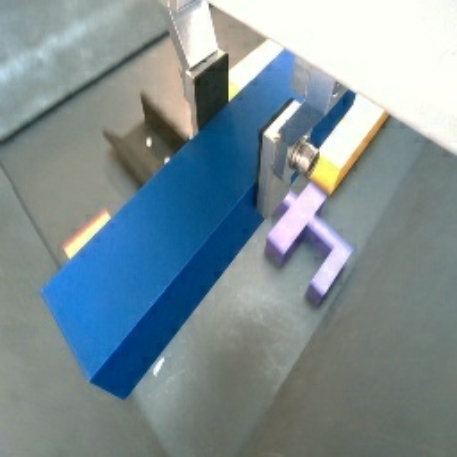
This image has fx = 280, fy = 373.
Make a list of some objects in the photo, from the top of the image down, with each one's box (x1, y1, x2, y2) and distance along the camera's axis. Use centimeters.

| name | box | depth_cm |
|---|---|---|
| yellow block | [228, 82, 239, 102] | 48.7 |
| yellow block | [311, 95, 389, 195] | 42.5 |
| purple plastic piece | [266, 184, 353, 305] | 39.2 |
| yellow block | [62, 209, 111, 259] | 37.4 |

